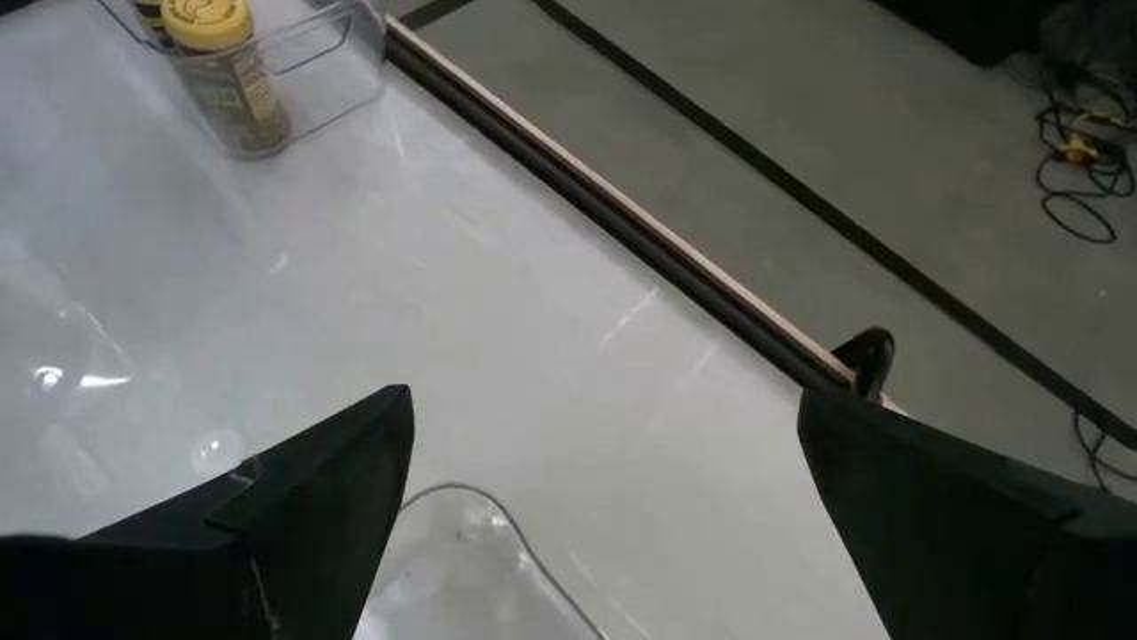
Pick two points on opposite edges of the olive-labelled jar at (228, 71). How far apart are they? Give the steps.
True size ≈ 5.5 cm
Endpoints: (187, 87), (260, 59)
Size in pixels = √((260 − 187)² + (87 − 59)²) = 78 px
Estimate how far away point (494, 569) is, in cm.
34.6
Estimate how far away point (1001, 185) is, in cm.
177.4
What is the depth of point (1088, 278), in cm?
165.5
